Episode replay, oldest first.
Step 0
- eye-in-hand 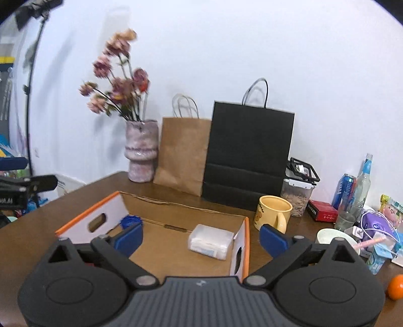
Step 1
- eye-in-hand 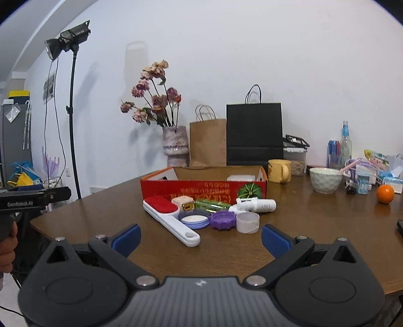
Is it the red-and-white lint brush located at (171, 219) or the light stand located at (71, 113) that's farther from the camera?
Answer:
light stand
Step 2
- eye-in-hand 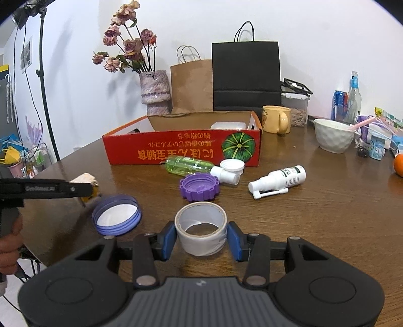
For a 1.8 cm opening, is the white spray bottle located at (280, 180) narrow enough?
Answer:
Nope.
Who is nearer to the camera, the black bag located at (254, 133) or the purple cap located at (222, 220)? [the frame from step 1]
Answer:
purple cap
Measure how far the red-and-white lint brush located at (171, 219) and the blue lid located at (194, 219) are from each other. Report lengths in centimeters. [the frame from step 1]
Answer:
4.6
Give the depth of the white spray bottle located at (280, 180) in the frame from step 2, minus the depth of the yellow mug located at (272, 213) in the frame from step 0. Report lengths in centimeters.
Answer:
-19.2
